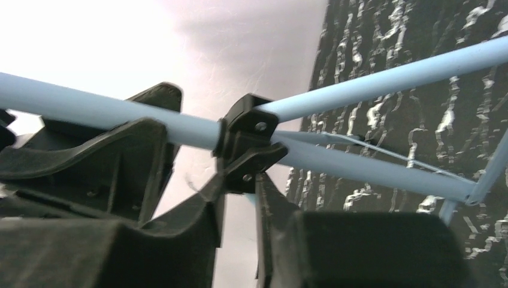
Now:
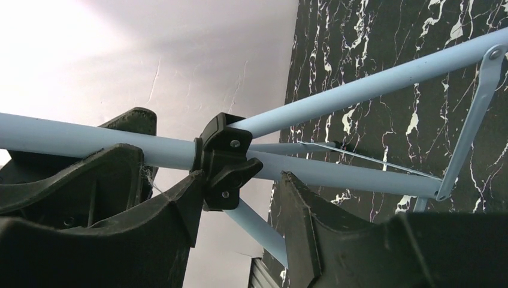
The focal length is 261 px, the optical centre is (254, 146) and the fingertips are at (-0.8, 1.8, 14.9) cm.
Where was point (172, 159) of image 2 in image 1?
[196, 138]
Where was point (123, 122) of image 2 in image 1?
[149, 97]
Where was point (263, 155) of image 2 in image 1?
[287, 141]
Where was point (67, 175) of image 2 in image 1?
[93, 146]
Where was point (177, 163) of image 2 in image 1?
[200, 142]
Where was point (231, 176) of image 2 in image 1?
[255, 159]
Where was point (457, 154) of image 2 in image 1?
[499, 157]
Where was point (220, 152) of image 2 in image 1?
[245, 133]
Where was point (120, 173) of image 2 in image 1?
[143, 148]
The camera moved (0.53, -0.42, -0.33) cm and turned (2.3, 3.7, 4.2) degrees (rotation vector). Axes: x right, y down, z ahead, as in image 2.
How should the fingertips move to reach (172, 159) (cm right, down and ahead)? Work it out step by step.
In image 1: (196, 138)
Lens distortion: small
Without the rotation = (196, 138) rotated by (-2.3, -3.7, -4.2) degrees = (178, 153)
Parallax in x = 178 − 172 = 6 px, too small to triangulate
Estimated depth ≈ 14.9 cm
Right of the camera = (x − centre x) × depth ÷ focal length = (172 − 254) × 14.9 ÷ 261 = -4.7 cm
Down from the camera = (y − centre y) × depth ÷ focal length = (159 − 146) × 14.9 ÷ 261 = 0.7 cm
Offset = (right, down, depth) − fingertips = (-4.7, 0.7, 14.9) − (-0.8, 1.8, 14.9) = (-3.9, -1.1, 0.0) cm
Would the fingertips close on that exact spot? maybe
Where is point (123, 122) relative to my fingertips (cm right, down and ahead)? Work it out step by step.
In image 1: (149, 97)
Lens distortion: small
Without the rotation = (149, 97) rotated by (-2.3, -3.7, -4.2) degrees = (127, 115)
Parallax in y = 115 − 122 = -7 px, too small to triangulate
Estimated depth ≈ 15.1 cm
Right of the camera = (x − centre x) × depth ÷ focal length = (123 − 254) × 15.1 ÷ 261 = -7.6 cm
Down from the camera = (y − centre y) × depth ÷ focal length = (122 − 146) × 15.1 ÷ 261 = -1.4 cm
Offset = (right, down, depth) − fingertips = (-7.6, -1.4, 15.1) − (-0.8, 1.8, 14.9) = (-6.8, -3.2, 0.2) cm
Would the fingertips close on that exact spot? no
